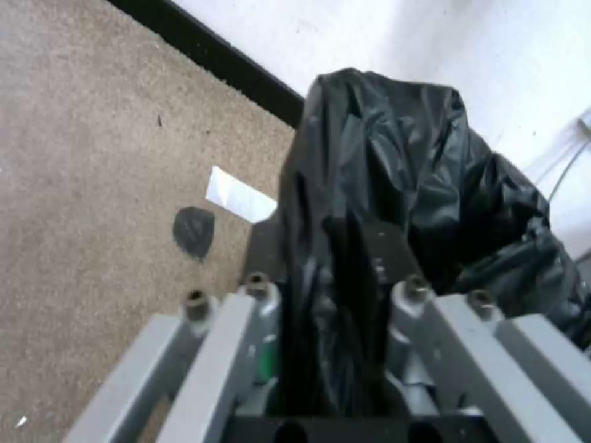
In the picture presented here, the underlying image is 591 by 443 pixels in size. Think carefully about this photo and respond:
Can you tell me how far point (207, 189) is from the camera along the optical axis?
1.387 ft

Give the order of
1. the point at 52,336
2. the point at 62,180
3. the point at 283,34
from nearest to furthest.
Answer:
the point at 52,336, the point at 62,180, the point at 283,34

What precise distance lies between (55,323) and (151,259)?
0.316ft

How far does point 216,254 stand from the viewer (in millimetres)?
387

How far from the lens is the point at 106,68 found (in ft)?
1.390

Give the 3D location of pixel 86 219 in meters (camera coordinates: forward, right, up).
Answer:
(0.324, -0.225, 0.005)

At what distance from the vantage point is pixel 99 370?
28.0 cm

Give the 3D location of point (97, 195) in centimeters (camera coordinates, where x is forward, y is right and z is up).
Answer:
(34.0, -22.3, 2.5)

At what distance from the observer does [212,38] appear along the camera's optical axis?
50.6 cm

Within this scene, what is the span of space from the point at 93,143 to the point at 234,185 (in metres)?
0.180

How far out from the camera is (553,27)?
445 mm

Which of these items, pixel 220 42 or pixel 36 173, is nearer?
pixel 36 173

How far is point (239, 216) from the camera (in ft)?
1.419

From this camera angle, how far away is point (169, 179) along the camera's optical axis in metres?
0.397

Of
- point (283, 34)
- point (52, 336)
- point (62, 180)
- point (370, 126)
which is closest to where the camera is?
point (370, 126)

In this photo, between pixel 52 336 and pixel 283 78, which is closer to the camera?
pixel 52 336

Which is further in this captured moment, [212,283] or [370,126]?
[212,283]

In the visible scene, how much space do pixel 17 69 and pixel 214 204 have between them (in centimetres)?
25.8

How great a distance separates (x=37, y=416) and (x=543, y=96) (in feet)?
2.448

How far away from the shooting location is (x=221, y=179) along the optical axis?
0.444m

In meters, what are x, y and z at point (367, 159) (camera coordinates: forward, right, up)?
(0.150, 0.036, 0.025)

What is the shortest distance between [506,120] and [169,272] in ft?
1.943

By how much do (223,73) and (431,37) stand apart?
13.74 inches
